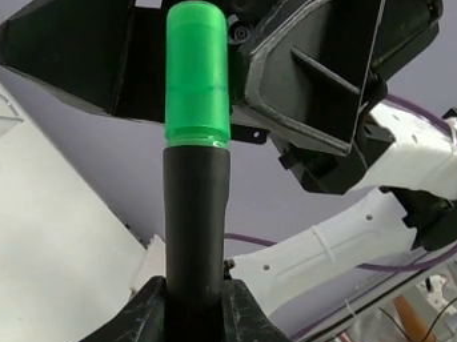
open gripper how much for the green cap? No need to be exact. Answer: 15 millimeters
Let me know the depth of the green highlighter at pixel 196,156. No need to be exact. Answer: 121 millimeters
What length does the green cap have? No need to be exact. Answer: 36 millimeters
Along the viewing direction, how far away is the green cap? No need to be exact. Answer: 125 millimeters
